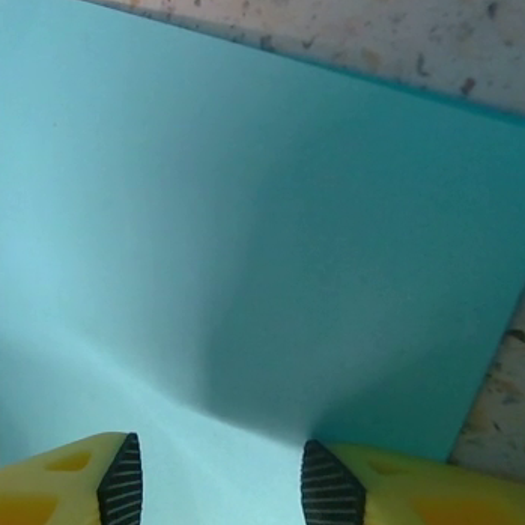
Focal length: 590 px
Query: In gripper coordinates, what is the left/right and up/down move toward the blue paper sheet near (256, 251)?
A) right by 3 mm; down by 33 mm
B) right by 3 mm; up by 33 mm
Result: B
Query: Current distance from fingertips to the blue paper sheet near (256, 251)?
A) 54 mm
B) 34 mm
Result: B
